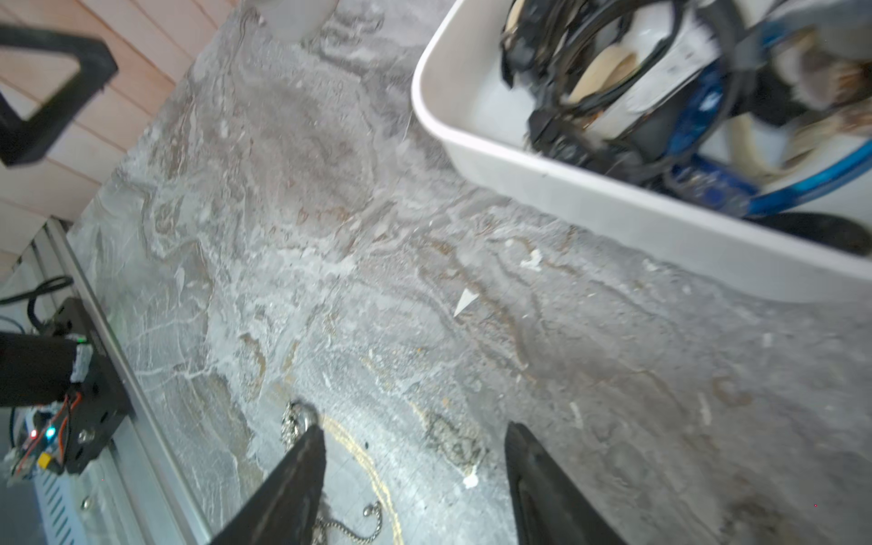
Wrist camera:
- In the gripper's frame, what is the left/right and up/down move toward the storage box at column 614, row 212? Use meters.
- It's 0.087 m to the right and 0.048 m up.
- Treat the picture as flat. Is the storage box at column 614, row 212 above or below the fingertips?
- In the picture, the storage box at column 614, row 212 is above the fingertips.
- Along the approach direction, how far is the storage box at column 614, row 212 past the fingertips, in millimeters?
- 70 mm from the fingertips.
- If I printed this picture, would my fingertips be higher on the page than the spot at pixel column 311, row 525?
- Yes.
